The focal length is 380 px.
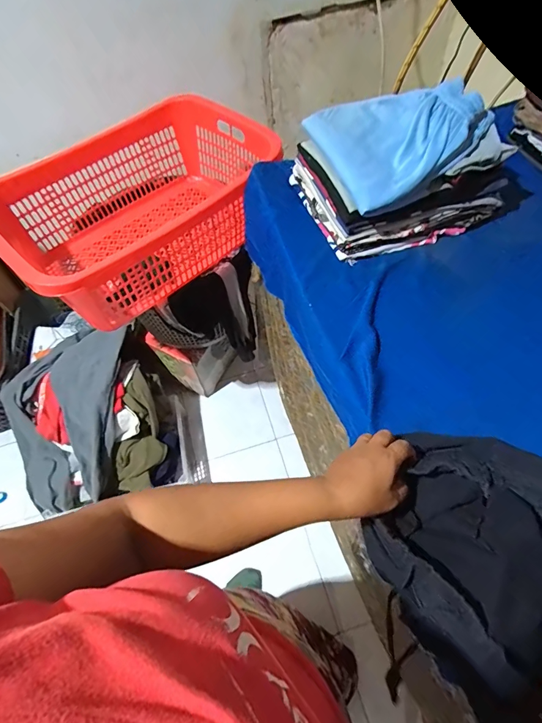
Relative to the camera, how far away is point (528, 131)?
2.664 ft

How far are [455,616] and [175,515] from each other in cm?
29.4

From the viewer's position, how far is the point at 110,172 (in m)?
1.02

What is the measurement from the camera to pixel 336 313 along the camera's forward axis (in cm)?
62.6

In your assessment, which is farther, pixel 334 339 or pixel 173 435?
pixel 173 435

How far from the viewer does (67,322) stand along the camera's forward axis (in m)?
1.49

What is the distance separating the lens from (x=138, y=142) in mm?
1019

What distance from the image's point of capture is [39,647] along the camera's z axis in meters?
0.16

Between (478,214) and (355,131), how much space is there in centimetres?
27.5

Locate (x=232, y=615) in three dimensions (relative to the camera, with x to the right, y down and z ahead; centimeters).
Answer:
(-2.3, 15.5, 23.0)

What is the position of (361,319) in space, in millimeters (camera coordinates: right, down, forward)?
(149, -69, 619)

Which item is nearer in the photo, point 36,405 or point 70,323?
point 36,405

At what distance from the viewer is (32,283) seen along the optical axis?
2.200ft

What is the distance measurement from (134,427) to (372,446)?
88.8 centimetres

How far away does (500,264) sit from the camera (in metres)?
0.67

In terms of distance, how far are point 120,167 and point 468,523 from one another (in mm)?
1129

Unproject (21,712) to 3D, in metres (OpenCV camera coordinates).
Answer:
(-0.092, 0.130, 0.140)

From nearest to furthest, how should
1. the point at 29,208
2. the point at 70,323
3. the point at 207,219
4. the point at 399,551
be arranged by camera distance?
1. the point at 399,551
2. the point at 207,219
3. the point at 29,208
4. the point at 70,323

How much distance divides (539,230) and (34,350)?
1.54 m

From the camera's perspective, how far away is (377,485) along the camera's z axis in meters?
0.40

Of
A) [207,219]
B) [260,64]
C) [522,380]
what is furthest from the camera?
[260,64]

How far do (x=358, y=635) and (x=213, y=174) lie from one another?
1.41 m

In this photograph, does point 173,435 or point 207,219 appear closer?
point 207,219
